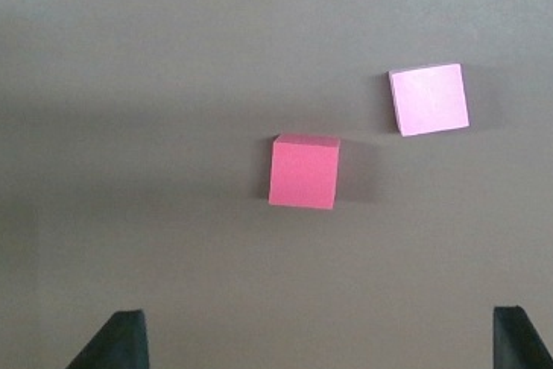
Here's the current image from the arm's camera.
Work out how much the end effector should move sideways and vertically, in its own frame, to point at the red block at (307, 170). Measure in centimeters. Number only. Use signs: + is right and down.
[-3.5, 4.7]
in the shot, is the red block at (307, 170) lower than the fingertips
no
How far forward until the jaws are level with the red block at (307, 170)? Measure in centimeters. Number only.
37.9
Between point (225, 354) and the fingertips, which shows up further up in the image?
the fingertips
